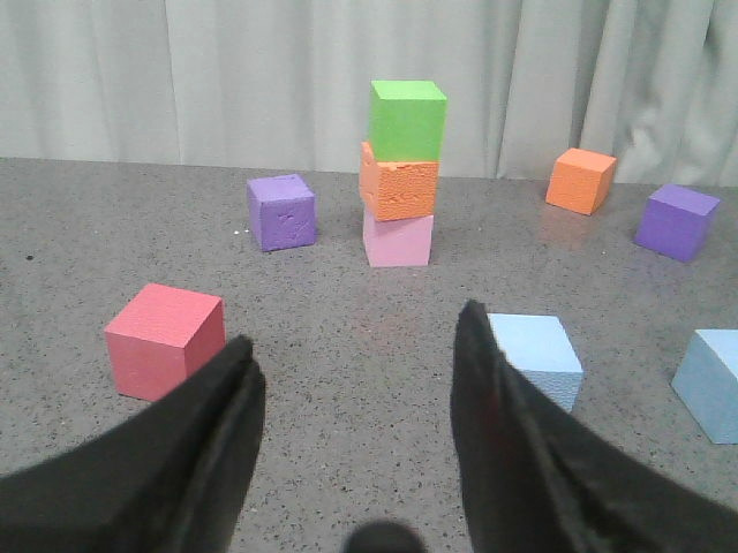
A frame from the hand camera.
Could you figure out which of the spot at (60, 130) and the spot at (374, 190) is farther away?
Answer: the spot at (60, 130)
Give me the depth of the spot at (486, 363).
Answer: about 10 cm
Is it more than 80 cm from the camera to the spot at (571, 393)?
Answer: no
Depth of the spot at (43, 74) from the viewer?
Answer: about 72 cm
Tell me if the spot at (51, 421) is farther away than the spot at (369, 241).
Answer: no
